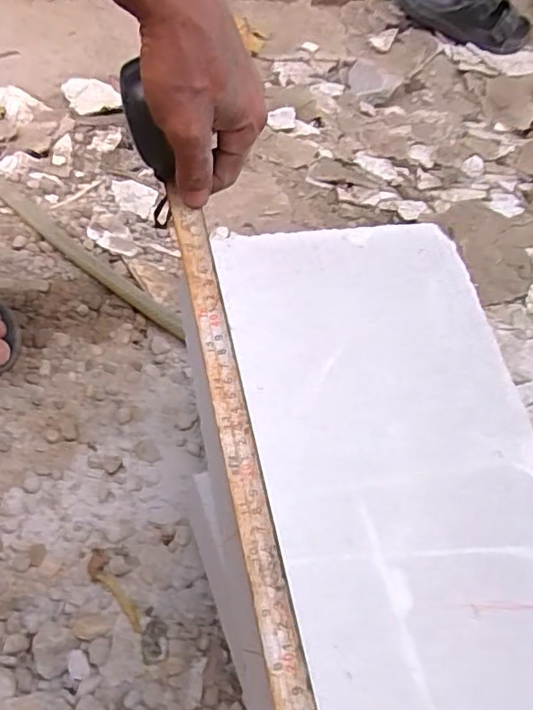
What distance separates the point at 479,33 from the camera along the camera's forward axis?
1120 millimetres

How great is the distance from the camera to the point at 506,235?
0.826 m

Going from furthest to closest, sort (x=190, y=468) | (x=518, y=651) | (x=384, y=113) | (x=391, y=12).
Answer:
(x=391, y=12), (x=384, y=113), (x=190, y=468), (x=518, y=651)

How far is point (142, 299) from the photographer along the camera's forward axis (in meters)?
0.628

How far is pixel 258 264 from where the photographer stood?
0.393 metres

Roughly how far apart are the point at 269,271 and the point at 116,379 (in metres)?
0.259

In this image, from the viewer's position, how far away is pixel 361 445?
35.4 cm

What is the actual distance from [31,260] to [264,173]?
36.2cm

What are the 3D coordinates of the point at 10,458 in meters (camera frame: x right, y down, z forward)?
(-0.250, 0.101, 0.514)

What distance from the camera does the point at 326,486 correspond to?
1.109 feet

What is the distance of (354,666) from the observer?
0.976ft

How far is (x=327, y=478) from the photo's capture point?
0.341 m

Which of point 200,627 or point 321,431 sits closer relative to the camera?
point 321,431

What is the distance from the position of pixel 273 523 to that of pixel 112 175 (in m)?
0.597

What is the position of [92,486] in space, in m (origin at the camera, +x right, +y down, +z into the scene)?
(-0.167, 0.125, 0.511)

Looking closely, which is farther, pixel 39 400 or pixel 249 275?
pixel 39 400

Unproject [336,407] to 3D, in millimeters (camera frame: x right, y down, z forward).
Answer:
(41, 33, 360)

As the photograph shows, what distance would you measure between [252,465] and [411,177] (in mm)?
677

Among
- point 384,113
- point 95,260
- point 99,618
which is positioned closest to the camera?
point 99,618

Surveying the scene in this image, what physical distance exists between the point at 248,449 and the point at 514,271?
22.92 inches

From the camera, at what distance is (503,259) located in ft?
2.622

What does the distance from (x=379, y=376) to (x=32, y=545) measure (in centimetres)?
33.8

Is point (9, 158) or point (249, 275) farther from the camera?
point (9, 158)
